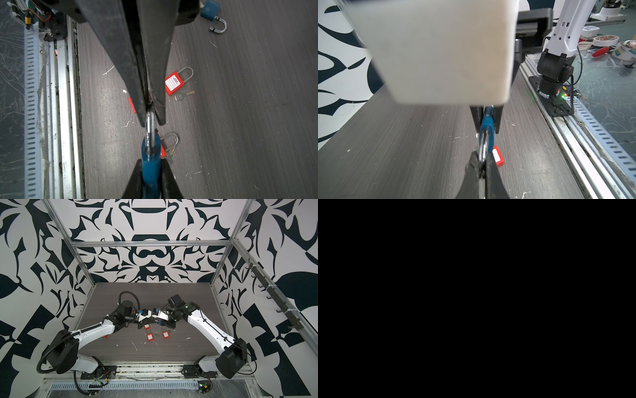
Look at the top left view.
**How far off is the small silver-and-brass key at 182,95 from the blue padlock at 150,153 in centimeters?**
roughly 23.6 cm

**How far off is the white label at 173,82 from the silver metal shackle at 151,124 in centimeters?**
roughly 21.6 cm

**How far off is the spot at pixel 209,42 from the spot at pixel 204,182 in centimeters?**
roughly 33.4 cm

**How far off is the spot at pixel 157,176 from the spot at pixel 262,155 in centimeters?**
roughly 33.7 cm

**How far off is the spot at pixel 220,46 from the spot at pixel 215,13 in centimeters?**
roughly 8.4 cm

